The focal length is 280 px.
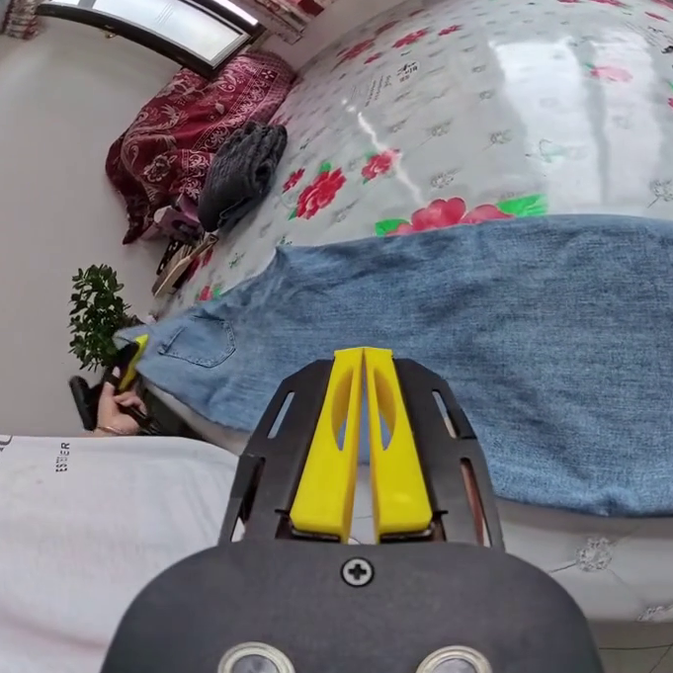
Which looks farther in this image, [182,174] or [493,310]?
[182,174]

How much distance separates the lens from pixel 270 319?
1.681 feet

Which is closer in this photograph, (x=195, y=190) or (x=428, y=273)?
(x=428, y=273)

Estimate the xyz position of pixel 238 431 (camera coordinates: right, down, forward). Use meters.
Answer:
(-0.180, 0.169, 0.469)

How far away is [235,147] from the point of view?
77.4cm

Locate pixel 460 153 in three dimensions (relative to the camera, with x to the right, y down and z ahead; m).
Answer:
(0.189, -0.290, 0.359)

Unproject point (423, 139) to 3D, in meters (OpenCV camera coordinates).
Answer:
(0.153, -0.360, 0.423)

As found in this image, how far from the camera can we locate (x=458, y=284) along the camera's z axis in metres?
0.28

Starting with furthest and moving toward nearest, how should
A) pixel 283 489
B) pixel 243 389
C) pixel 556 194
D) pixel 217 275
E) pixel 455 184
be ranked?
pixel 217 275
pixel 243 389
pixel 455 184
pixel 556 194
pixel 283 489

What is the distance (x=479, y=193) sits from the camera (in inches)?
12.46

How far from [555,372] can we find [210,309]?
25.82 inches

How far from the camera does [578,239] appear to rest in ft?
0.65

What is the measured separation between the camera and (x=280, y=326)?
0.49 m

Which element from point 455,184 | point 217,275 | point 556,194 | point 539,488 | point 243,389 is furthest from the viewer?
point 217,275

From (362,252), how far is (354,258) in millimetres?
17

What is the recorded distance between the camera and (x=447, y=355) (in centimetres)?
27.4

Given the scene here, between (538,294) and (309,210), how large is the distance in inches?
19.95

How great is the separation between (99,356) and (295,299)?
3.256 feet

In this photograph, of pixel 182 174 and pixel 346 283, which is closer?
pixel 346 283

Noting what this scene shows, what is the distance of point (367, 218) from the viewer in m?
0.45

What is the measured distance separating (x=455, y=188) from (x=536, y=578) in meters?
0.43

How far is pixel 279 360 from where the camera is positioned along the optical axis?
46.2 cm

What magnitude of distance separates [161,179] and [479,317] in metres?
1.52
